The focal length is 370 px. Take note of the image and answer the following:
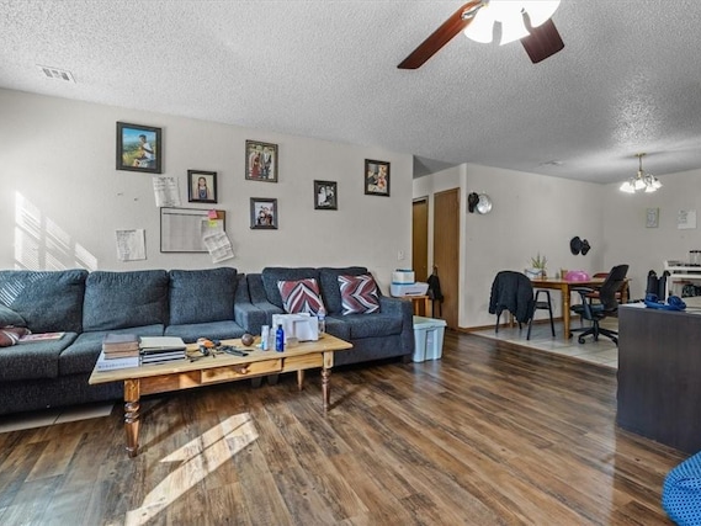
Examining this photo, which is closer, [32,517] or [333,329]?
[32,517]

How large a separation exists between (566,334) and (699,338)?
2.91 metres

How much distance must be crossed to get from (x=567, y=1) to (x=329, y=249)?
117 inches

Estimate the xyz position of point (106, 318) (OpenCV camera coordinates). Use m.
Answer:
(-1.91, 0.43, 2.92)

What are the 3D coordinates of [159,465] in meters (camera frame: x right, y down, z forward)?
(-0.95, 1.00, 1.85)

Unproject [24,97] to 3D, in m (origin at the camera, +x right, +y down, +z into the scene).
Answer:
(-2.63, -1.33, 3.01)

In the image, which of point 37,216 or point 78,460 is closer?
point 78,460

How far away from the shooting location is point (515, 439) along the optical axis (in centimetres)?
213

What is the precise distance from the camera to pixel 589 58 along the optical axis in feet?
7.91

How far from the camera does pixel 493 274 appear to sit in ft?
18.1

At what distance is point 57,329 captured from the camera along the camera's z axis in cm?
276

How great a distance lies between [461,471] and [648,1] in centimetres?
251

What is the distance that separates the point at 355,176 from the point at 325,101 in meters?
1.35

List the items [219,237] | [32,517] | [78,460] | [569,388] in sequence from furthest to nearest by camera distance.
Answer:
[219,237] > [569,388] > [78,460] > [32,517]

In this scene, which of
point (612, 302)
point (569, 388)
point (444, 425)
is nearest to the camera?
point (444, 425)

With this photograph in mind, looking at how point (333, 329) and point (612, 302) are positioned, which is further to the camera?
point (612, 302)

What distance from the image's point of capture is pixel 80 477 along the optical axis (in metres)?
1.74

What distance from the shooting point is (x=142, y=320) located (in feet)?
9.94

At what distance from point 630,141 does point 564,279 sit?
6.50 ft

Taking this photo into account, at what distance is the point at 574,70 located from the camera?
2581mm

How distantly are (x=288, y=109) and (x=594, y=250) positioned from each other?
597cm

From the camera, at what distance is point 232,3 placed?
192 cm

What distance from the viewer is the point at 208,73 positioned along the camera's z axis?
2668mm
